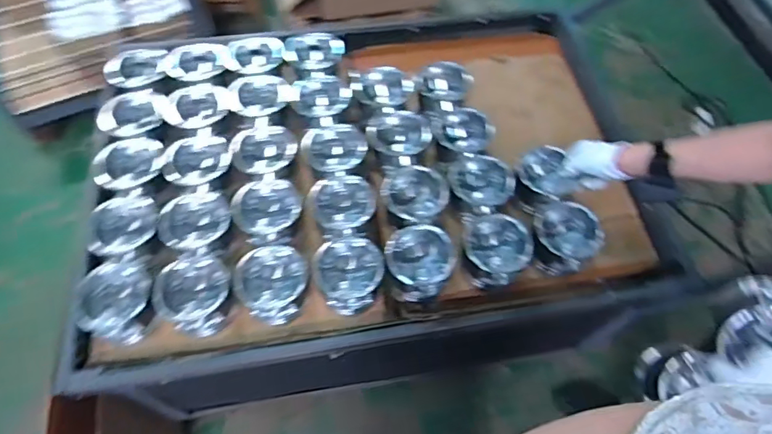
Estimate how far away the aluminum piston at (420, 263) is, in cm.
86.5
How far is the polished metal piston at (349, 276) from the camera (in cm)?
85.4
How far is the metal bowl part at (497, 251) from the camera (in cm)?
88.0
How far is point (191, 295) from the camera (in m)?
0.779
